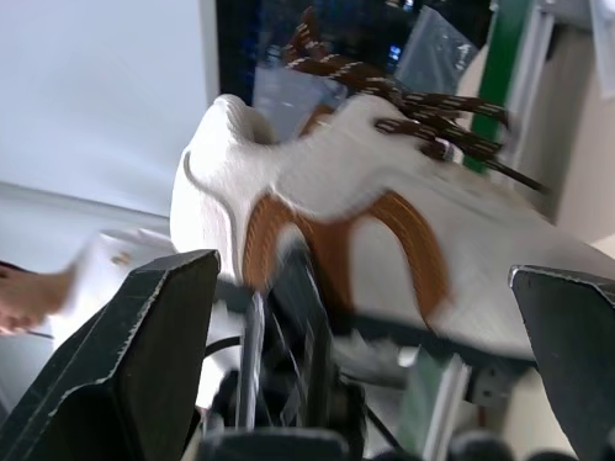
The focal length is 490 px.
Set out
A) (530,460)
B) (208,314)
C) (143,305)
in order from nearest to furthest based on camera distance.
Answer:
(530,460), (143,305), (208,314)

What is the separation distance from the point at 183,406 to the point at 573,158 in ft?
1.337

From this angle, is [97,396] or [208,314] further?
[208,314]

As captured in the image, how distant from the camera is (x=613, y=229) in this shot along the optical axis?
0.328 metres

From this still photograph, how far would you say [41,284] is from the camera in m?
1.030

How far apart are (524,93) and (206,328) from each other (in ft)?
1.268

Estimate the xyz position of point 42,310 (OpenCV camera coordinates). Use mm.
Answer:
(-547, 165, 1021)

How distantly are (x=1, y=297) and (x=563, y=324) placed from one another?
3.745 ft

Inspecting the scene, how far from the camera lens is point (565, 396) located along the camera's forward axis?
82mm

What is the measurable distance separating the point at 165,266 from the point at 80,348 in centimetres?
2.2

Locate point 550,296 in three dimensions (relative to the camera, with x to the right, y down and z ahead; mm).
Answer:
(45, 12, 88)

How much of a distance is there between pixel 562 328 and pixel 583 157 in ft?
1.167

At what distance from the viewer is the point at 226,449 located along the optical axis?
0.050 meters

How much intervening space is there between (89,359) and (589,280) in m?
0.076

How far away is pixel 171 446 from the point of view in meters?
0.073

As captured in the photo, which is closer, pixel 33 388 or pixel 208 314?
pixel 33 388

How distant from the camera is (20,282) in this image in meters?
1.022

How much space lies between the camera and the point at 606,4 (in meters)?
0.343

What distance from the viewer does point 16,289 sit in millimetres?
1014

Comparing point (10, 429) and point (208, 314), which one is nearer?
point (10, 429)

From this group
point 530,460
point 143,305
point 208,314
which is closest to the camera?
point 530,460

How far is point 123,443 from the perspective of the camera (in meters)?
0.062

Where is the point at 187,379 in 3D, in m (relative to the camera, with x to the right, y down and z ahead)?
(-0.020, 0.025, 0.082)
